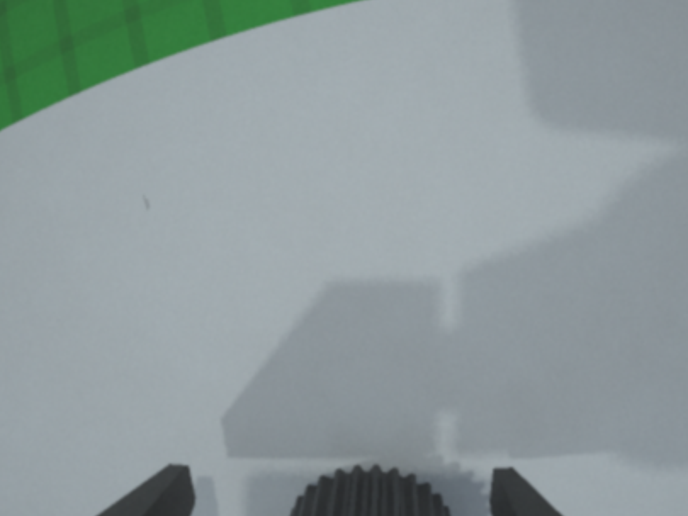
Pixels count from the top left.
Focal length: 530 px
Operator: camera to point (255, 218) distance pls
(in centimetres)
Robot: 10.5cm
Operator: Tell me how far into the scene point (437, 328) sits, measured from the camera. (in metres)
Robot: 0.107m
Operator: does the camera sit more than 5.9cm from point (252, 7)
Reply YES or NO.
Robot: YES
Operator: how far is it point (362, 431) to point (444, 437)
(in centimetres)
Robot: 1.8cm
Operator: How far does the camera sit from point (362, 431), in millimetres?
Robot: 113mm
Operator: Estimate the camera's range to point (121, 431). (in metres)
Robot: 0.119m
